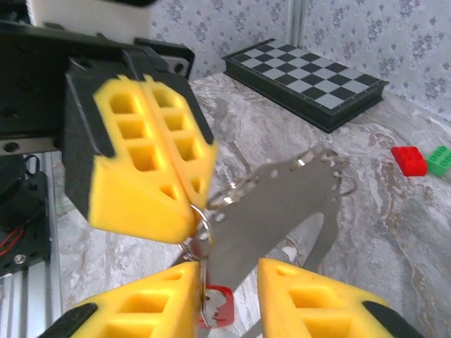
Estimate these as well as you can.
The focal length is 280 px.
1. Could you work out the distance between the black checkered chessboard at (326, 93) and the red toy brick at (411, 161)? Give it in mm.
208 mm.
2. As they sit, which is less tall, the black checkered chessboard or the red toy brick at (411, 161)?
The red toy brick.
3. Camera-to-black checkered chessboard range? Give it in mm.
559 mm.
